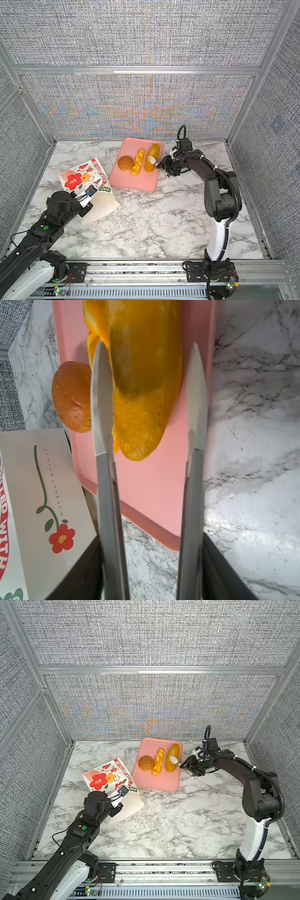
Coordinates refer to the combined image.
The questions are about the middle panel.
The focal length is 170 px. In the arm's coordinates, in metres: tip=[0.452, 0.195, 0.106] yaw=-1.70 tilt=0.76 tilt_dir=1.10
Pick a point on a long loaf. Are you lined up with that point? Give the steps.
Long loaf: at (144, 378)
Where the gripper would land if lowered straight down: (152, 542)
Error right in the picture ≈ -0.046 m
Error up in the picture ≈ 0.088 m
Picture right, in the arm's axes = (cos(yaw), sin(yaw)) = (cos(-1.70), sin(-1.70)) = (-0.129, -0.992)
Picture up, in the arm's axes = (-sin(yaw), cos(yaw)) = (0.992, -0.129)
Move = error right × picture right + error up × picture up = -0.046 × (-0.129, -0.992) + 0.088 × (0.992, -0.129) = (0.093, 0.034) m
New position = tip + move = (0.452, 0.195) + (0.093, 0.034) = (0.545, 0.229) m
Length of the move = √(0.093² + 0.034²) = 0.099 m
Lined up (within 0.02 m)? 0.099 ≥ 0.02, so no
